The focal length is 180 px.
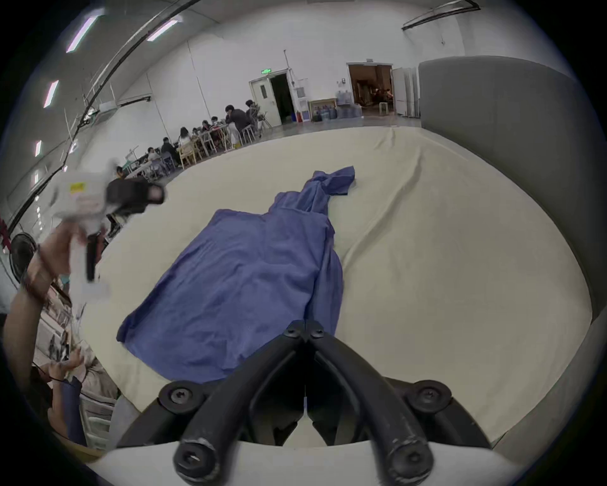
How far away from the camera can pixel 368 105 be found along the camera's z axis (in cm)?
567.0

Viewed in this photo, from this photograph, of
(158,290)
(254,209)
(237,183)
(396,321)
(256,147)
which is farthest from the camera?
(256,147)

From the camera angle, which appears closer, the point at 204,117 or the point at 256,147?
the point at 256,147

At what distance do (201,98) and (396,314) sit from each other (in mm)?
8493

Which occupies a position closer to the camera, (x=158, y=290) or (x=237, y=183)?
(x=158, y=290)

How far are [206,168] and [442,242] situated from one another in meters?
1.302

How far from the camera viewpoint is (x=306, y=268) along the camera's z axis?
0.250 meters

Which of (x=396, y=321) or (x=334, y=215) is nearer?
(x=396, y=321)

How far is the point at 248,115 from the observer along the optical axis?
13.036 feet

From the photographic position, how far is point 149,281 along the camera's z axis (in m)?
0.332

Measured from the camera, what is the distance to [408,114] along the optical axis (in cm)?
437.1

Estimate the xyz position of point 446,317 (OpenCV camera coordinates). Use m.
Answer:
(0.185, 0.096, 0.172)

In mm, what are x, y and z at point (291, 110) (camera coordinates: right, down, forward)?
(-451, -5133, 5766)

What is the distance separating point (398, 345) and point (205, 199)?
2.285 ft

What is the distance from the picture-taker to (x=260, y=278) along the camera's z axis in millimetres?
259

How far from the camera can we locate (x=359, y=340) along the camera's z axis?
0.186 m

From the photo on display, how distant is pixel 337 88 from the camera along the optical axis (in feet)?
15.522

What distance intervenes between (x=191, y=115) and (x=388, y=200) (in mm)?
8606

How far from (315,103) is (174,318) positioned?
6.755 meters

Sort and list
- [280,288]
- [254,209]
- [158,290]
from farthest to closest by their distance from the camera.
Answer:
[254,209], [158,290], [280,288]

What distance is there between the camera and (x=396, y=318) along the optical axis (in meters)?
0.193

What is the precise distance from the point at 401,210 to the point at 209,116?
26.755 ft

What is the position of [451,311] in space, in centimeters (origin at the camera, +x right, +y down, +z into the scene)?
(19.7, 9.0, 17.5)
